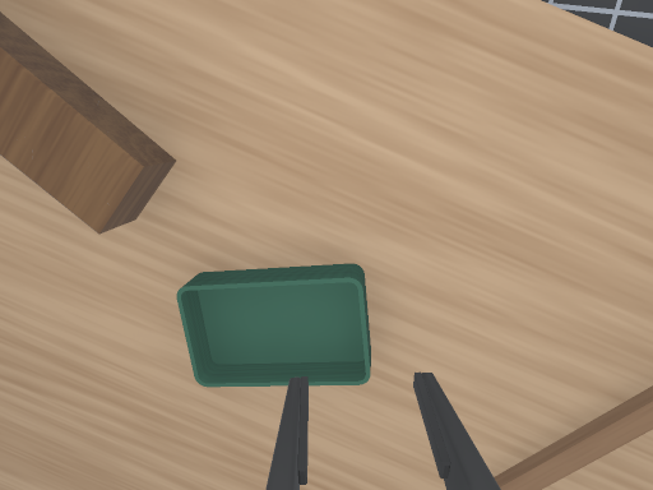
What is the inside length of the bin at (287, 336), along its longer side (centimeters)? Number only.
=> 6.3
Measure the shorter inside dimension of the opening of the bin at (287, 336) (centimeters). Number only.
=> 3.8
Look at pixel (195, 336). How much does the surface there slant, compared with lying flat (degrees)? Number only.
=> 88
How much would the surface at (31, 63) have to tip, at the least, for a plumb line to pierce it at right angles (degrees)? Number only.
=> 89
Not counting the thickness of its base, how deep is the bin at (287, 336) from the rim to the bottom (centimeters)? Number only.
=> 1.3
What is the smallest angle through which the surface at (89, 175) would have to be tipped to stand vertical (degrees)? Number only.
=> 90
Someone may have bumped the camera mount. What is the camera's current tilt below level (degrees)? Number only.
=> 72
